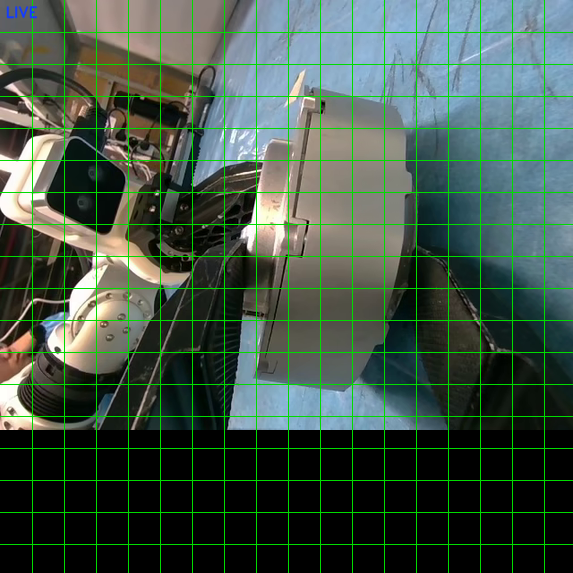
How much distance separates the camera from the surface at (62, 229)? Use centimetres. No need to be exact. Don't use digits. seventeen centimetres
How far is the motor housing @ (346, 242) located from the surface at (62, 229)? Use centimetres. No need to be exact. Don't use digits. fifteen centimetres
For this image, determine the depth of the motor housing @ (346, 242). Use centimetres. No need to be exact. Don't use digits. eight centimetres
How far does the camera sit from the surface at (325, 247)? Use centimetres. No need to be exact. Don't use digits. eight centimetres
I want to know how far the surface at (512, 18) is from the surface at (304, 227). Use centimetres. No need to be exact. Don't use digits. nine centimetres
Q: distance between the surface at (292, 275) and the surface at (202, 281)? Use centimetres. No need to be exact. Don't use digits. two centimetres
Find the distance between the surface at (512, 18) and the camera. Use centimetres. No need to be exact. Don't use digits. ten centimetres
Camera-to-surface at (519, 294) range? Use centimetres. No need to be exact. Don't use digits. eight centimetres
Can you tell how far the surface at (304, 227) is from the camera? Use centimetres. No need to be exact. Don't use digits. eight centimetres
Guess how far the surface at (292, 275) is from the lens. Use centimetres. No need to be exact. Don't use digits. eight centimetres
